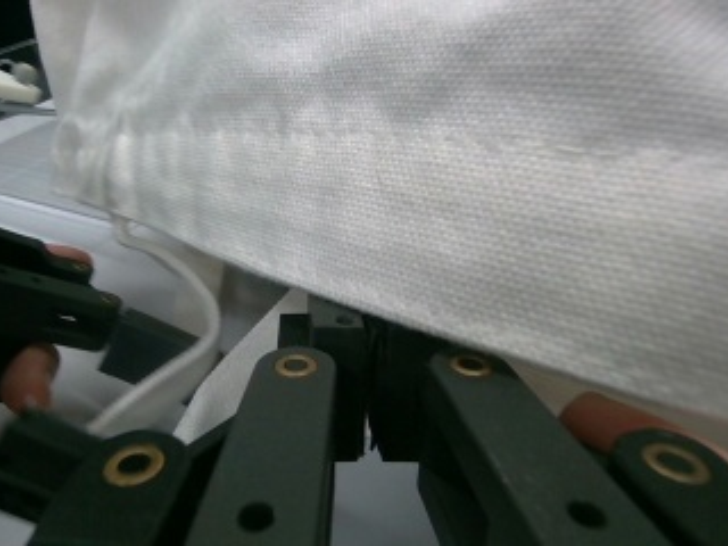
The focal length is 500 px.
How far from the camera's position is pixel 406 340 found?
0.270 feet

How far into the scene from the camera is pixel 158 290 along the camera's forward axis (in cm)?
25.5

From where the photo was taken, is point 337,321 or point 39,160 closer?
point 337,321

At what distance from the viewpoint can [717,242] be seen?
0.079 metres

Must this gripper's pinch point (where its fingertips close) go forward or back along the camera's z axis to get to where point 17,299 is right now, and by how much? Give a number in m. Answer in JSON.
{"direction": "forward", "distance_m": 0.041}

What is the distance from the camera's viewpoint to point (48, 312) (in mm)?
160

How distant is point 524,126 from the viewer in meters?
0.076

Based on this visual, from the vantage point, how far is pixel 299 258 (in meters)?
0.096

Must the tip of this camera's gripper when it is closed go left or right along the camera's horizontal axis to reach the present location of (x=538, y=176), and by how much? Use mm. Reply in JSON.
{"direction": "right", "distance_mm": 26}

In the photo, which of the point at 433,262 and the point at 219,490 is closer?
the point at 219,490

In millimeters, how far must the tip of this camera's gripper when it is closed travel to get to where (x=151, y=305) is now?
171

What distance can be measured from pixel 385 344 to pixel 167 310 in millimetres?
188

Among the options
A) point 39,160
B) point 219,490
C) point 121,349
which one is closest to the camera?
point 219,490

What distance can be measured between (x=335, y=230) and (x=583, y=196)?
0.138 ft

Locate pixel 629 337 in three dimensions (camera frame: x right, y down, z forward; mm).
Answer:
(36, 9, 71)

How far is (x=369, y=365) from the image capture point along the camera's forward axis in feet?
0.280

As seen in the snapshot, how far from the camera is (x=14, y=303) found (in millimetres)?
153

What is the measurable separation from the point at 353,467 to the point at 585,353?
4.43 inches

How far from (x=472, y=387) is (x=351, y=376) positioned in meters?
0.021

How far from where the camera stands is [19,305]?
154 mm

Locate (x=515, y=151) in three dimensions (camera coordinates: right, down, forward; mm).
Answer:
(23, -18, 76)

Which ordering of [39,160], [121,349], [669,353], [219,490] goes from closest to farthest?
[219,490] < [669,353] < [121,349] < [39,160]

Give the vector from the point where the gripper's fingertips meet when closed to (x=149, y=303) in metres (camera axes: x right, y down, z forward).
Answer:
(-0.110, 0.009, 0.133)

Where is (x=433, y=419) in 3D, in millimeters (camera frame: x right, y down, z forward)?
(10, 22, 74)

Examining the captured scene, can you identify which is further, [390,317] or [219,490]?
[390,317]

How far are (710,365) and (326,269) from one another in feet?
0.195

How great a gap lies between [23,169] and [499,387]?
475mm
